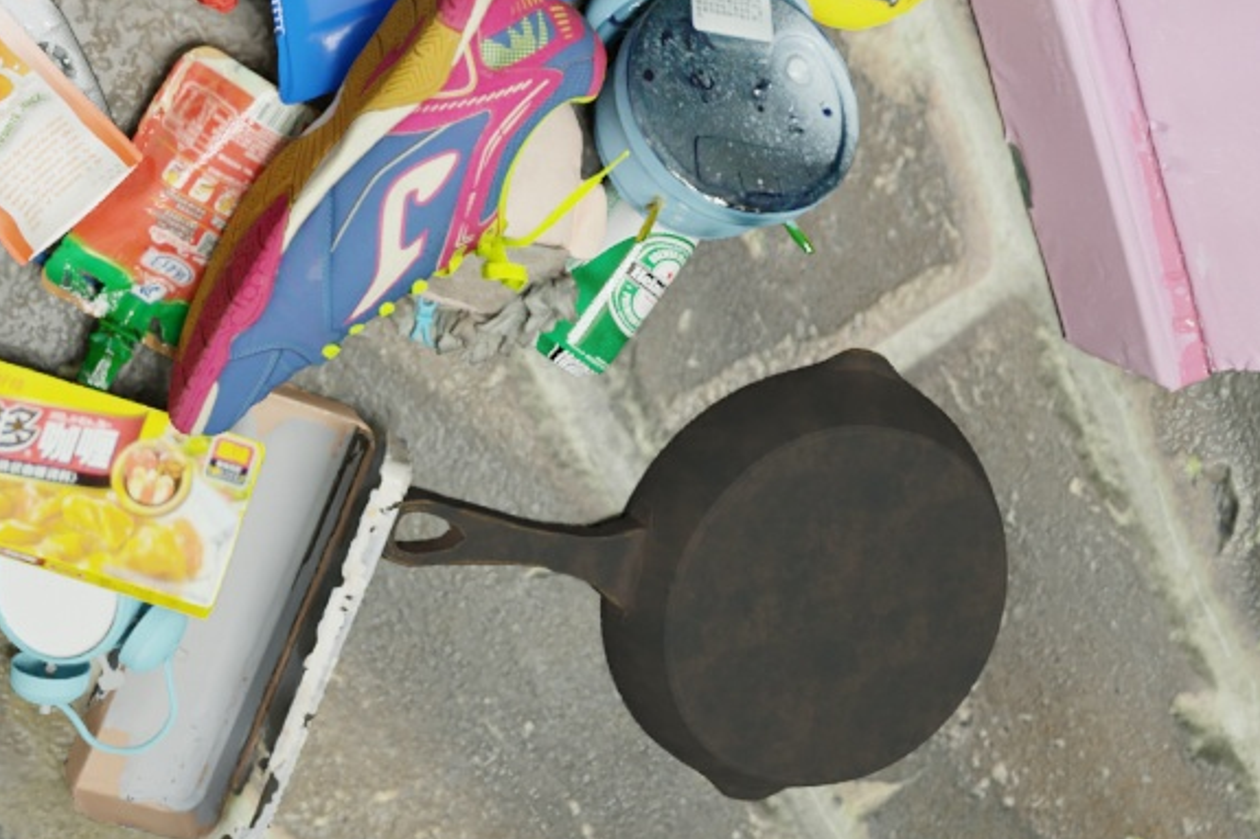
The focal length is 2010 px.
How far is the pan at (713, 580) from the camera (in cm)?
100.2
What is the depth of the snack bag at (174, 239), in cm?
87.4
